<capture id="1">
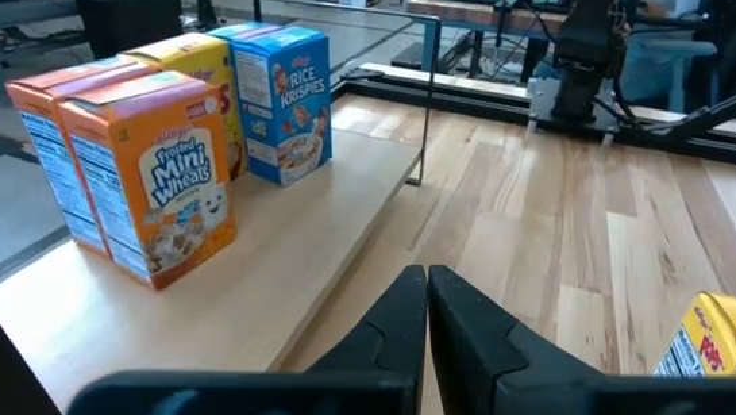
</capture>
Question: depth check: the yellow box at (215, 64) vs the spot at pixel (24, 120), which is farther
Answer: The yellow box at (215, 64)

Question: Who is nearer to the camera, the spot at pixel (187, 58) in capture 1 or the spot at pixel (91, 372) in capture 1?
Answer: The spot at pixel (91, 372) in capture 1

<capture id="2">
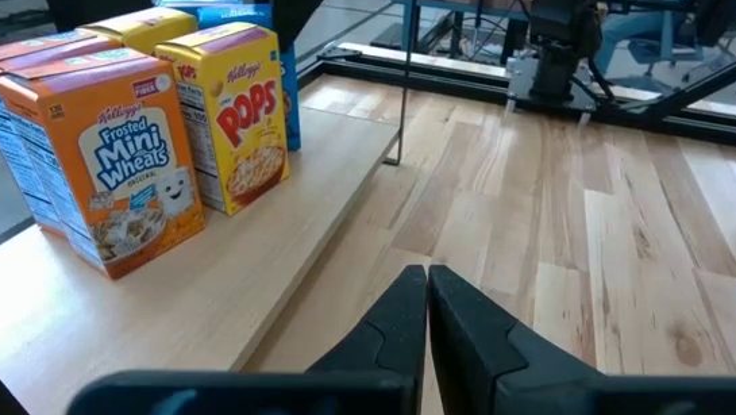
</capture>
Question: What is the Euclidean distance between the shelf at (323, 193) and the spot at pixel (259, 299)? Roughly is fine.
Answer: Approx. 0.12 metres

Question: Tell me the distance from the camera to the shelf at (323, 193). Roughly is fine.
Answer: Approx. 0.37 metres

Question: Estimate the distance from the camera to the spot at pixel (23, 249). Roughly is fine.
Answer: Approx. 0.30 metres

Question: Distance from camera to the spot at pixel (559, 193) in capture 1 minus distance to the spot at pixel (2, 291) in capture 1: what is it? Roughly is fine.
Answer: Approx. 0.21 metres

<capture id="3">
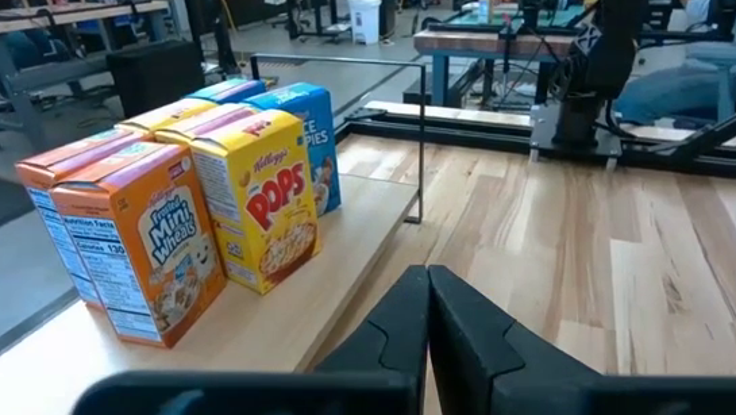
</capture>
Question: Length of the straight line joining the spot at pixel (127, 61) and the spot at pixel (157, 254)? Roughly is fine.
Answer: Approx. 3.40 metres

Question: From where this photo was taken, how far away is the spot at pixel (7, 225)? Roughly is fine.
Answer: Approx. 2.20 metres

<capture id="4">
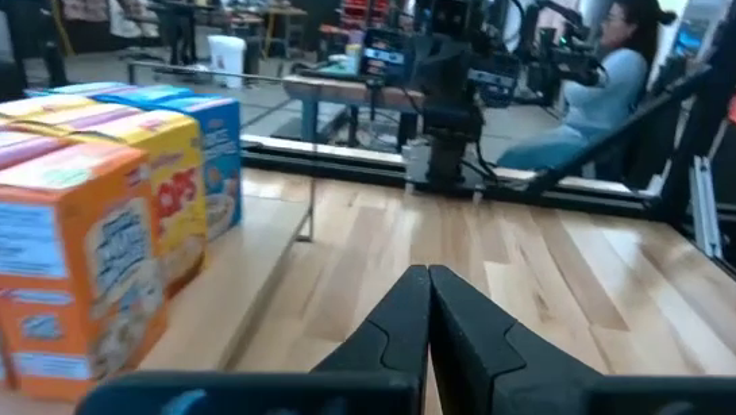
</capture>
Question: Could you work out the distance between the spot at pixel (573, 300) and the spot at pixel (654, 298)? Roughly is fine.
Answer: Approx. 0.11 metres

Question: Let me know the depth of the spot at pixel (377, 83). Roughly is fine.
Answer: Approx. 0.53 metres

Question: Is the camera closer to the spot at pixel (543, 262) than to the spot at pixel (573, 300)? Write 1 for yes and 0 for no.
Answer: 0

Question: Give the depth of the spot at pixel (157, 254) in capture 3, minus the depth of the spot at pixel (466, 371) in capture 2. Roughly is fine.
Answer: 0.22 metres

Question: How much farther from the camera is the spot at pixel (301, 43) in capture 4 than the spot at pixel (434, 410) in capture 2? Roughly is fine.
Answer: 4.24 metres

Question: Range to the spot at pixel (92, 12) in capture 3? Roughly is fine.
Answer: Approx. 3.23 metres

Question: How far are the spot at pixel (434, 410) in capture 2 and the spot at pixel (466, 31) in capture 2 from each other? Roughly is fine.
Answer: Approx. 3.12 metres

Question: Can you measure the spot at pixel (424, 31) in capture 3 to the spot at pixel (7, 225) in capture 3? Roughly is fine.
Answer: Approx. 2.18 metres

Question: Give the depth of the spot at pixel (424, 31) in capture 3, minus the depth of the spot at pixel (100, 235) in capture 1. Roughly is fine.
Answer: 1.49 metres

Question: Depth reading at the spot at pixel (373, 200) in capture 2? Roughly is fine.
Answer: Approx. 0.44 metres

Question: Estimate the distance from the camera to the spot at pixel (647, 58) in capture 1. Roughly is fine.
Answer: Approx. 1.74 metres

